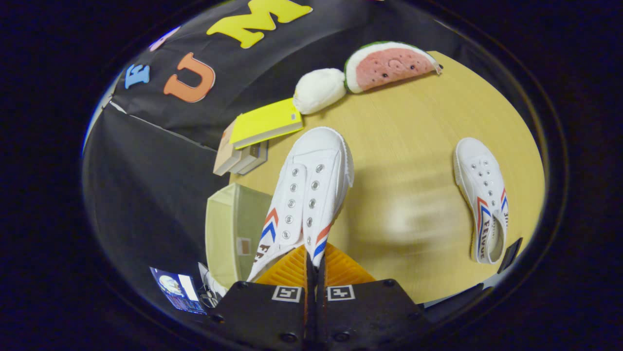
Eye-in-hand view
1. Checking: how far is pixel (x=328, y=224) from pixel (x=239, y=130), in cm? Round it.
approximately 52 centimetres
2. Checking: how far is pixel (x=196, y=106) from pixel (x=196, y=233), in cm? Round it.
approximately 86 centimetres
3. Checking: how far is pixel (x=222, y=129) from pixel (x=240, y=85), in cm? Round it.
approximately 36 centimetres
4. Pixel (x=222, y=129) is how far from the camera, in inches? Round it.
approximately 30 inches
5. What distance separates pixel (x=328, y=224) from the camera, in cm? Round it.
approximately 11 centimetres
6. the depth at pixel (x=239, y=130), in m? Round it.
approximately 0.48 metres
